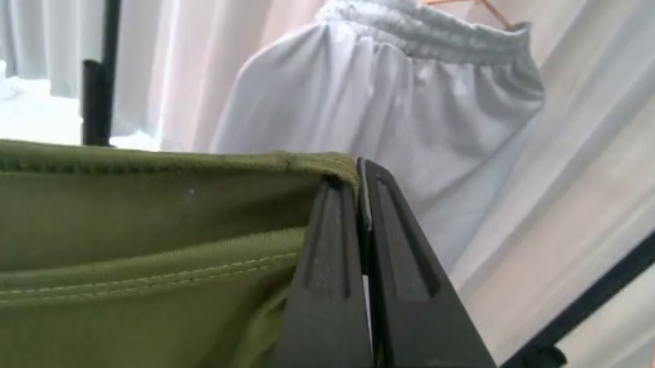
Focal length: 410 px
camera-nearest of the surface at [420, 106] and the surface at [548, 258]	The surface at [420, 106].
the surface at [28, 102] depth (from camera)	156cm.
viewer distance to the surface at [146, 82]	149cm.
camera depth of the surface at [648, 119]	90cm.
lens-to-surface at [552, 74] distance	93cm.
